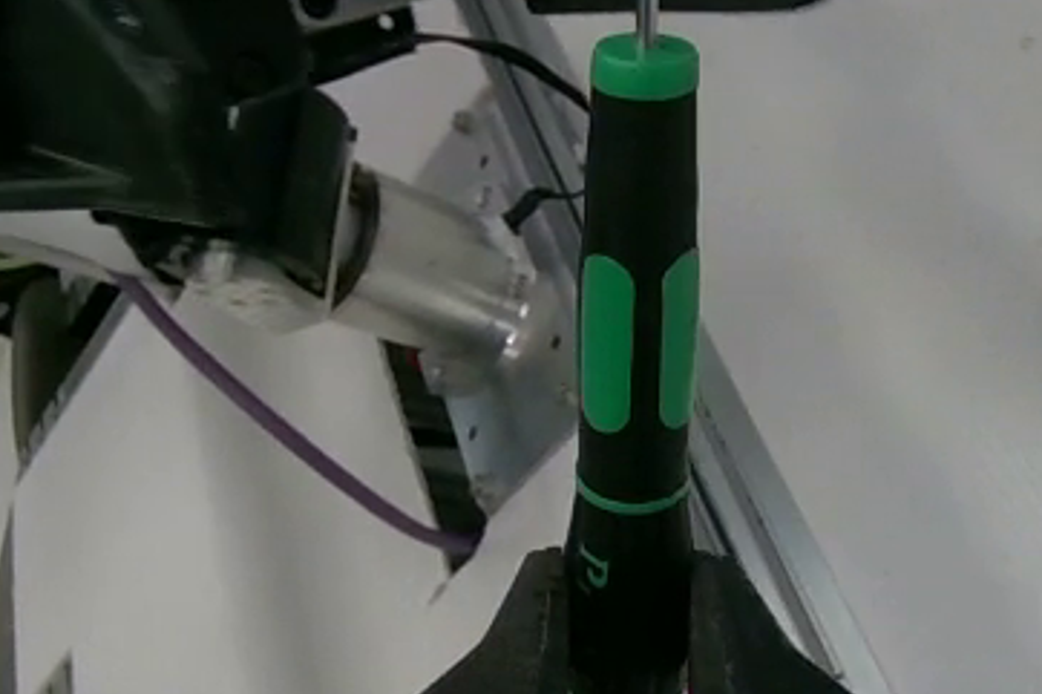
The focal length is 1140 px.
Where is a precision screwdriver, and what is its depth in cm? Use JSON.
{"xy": [640, 277], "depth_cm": 11.0}
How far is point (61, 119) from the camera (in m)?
0.142
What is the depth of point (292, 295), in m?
0.414
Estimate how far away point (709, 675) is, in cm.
10.0
